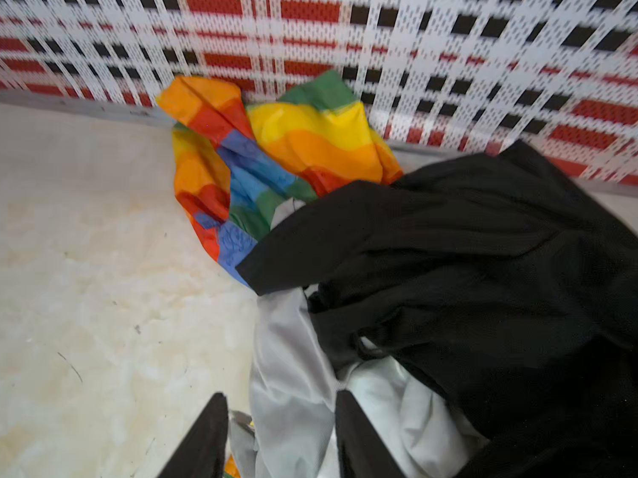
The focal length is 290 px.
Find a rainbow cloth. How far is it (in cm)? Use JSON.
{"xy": [300, 145], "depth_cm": 37.0}
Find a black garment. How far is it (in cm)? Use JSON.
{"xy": [473, 264], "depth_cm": 18.3}
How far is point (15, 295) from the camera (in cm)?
35.1
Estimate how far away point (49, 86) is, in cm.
50.4
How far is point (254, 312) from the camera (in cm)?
32.9
